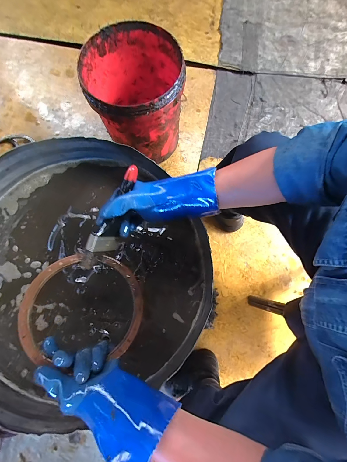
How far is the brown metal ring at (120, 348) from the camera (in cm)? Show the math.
Endpoints: (18, 309), (143, 309)
True span ≈ 21.4 cm
Span in pixels = 143 - 18 = 125 px
Focal length ≈ 220 px
Depth = focal length · true span / span in pixels = 220 · 21.4 / 125 = 37.7 cm
